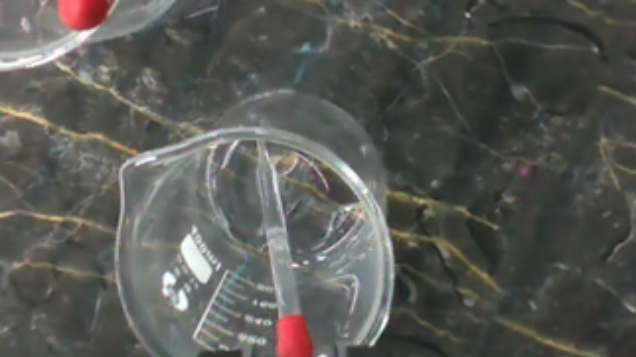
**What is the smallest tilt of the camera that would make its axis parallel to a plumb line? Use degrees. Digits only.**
14

